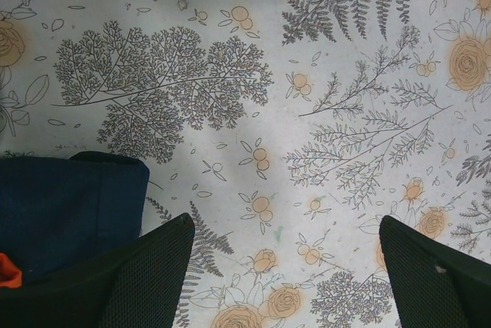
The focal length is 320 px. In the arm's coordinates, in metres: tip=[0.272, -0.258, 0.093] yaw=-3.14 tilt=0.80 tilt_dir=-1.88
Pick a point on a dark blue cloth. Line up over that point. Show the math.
Dark blue cloth: at (62, 206)
Where the gripper would land: (253, 192)
Offset right in the picture ≈ -0.113 m
Offset up in the picture ≈ 0.000 m
Picture right, in the arm's axes = (cos(yaw), sin(yaw)) = (cos(-3.14), sin(-3.14)) = (-1.000, -0.002)
Picture up, in the arm's axes = (-sin(yaw), cos(yaw)) = (0.002, -1.000)
Move = offset right · picture right + offset up · picture up = -0.113 · (-1.000, -0.002) + 0.000 · (0.002, -1.000) = (0.113, 0.000) m
Target = tip + move = (0.272, -0.258) + (0.113, 0.000) = (0.385, -0.258) m
Distance to move = √(0.113² + 0.000²) = 0.113 m
Lined up before the move (within 0.02 m)? 0.113 ≥ 0.02, so no
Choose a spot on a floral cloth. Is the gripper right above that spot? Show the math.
Floral cloth: at (315, 116)
Where the gripper would land: (253, 192)
Offset right in the picture ≈ 0.047 m
Offset up in the picture ≈ 0.056 m
Picture right, in the arm's axes = (cos(yaw), sin(yaw)) = (cos(-3.14), sin(-3.14)) = (-1.000, -0.002)
Picture up, in the arm's axes = (-sin(yaw), cos(yaw)) = (0.002, -1.000)
Move = offset right · picture right + offset up · picture up = 0.047 · (-1.000, -0.002) + 0.056 · (0.002, -1.000) = (-0.047, -0.056) m
Target = tip + move = (0.272, -0.258) + (-0.047, -0.056) = (0.225, -0.314) m
Distance to move = √((-0.047)² + (-0.056)²) = 0.073 m
Lined up (within 0.02 m)? 0.073 ≥ 0.02, so no
